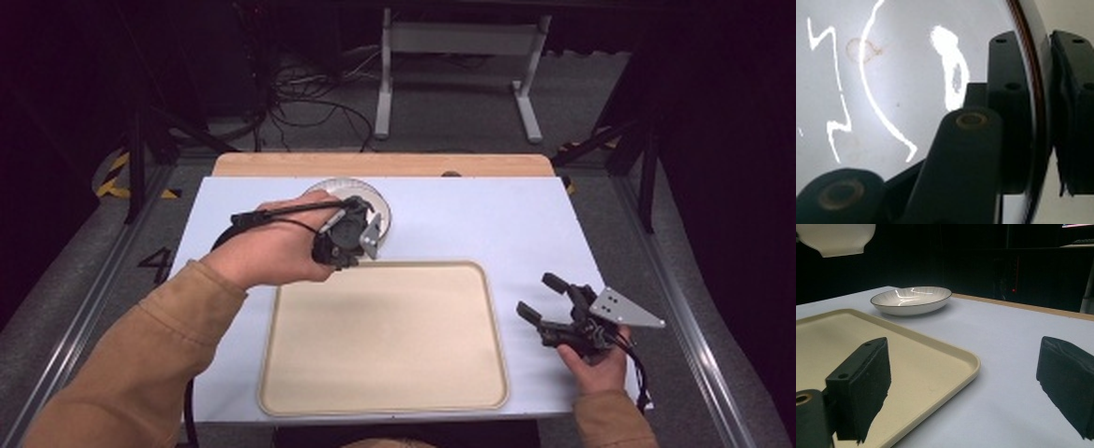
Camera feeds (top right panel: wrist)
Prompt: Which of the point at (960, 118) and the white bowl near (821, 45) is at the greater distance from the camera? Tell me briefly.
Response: The white bowl near (821, 45) is deeper.

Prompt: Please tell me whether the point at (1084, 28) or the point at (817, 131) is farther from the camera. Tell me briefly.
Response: The point at (1084, 28) is the more distant one.

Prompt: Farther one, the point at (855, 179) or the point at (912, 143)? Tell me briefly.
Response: The point at (912, 143).

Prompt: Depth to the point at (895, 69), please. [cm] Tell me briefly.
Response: The depth is 15.7 cm.

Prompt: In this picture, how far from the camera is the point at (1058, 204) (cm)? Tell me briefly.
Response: Approximately 26.7 cm.

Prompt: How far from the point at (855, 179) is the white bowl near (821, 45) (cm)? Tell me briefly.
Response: approx 11.7 cm

